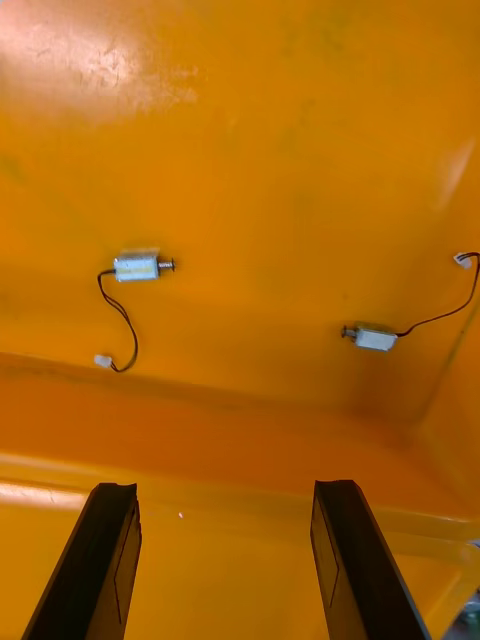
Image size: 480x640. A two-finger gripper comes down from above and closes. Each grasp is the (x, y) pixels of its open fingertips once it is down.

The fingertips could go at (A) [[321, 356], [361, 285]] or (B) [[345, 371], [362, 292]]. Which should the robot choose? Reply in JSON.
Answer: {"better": "B", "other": "slips"}

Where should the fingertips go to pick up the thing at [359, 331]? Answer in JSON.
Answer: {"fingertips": [[354, 359], [379, 305]]}

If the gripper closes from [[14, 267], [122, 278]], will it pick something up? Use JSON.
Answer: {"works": false, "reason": "finger_hits_object"}

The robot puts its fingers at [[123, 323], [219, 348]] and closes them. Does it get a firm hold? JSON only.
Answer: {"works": false, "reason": "misses"}

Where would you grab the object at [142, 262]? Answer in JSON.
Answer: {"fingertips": [[134, 231], [144, 296]]}

